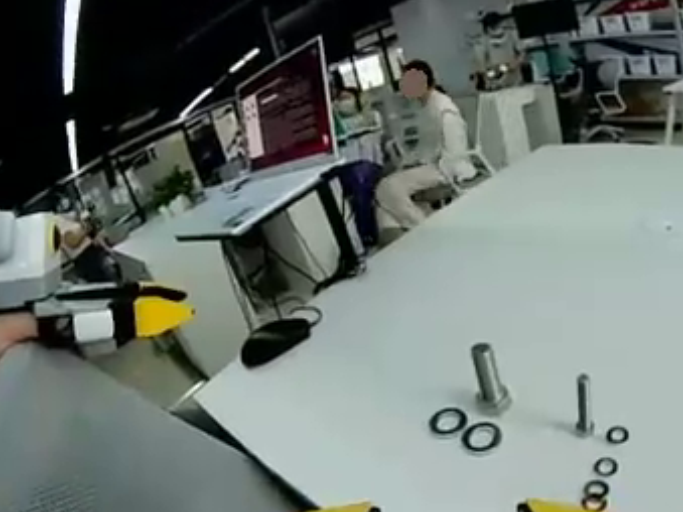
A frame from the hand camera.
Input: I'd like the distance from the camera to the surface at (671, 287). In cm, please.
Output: 39.0
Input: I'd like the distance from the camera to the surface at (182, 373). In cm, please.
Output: 270.8
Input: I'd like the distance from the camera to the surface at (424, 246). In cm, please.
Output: 74.8
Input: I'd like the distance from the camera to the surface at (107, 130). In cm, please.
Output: 514.0
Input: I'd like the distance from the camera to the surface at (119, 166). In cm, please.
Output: 501.3
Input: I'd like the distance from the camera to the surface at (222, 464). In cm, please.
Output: 37.6
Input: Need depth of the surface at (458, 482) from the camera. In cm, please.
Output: 28.9
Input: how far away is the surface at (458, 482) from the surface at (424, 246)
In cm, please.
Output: 50.1
